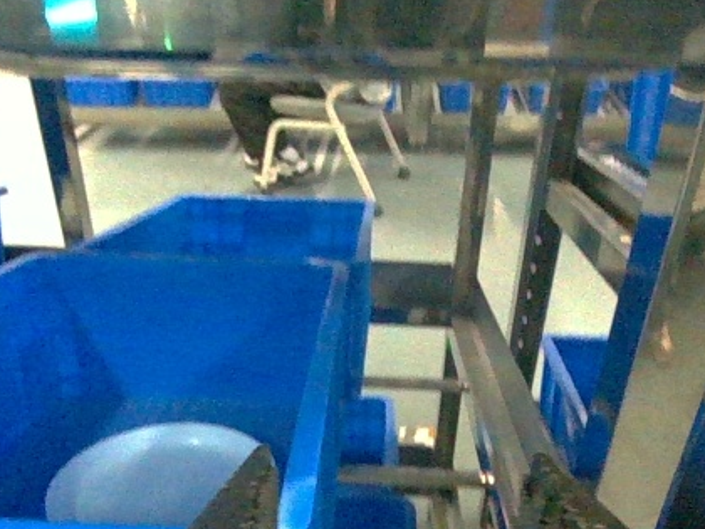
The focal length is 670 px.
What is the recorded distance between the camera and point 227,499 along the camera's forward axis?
82mm

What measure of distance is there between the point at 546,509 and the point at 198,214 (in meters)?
1.08

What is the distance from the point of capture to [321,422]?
14.26 inches

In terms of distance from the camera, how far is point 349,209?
44.15 inches

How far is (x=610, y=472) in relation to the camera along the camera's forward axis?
339 mm

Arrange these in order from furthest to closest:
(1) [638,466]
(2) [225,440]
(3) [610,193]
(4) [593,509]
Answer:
(3) [610,193] → (2) [225,440] → (1) [638,466] → (4) [593,509]

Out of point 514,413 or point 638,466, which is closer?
point 638,466

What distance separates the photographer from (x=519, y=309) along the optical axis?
110.2 centimetres

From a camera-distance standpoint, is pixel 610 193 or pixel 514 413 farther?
pixel 610 193

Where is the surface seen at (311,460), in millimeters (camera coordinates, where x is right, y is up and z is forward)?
(-20, -96, 321)

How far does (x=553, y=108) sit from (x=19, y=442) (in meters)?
0.78

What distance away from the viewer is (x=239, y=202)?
1125 mm

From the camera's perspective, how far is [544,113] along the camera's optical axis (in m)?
0.96

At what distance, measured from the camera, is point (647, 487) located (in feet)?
1.12

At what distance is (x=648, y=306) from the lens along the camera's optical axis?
0.30 meters

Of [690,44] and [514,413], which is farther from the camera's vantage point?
[514,413]

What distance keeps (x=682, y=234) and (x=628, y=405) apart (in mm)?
89

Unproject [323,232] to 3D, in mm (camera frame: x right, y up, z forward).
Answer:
(-49, 52, 1131)

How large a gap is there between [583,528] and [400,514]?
0.92m

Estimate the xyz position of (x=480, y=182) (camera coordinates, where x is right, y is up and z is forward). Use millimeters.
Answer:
(199, 126, 1063)

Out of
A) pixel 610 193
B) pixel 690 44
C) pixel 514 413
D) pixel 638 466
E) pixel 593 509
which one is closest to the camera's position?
pixel 593 509

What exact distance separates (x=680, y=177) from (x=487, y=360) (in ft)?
2.05
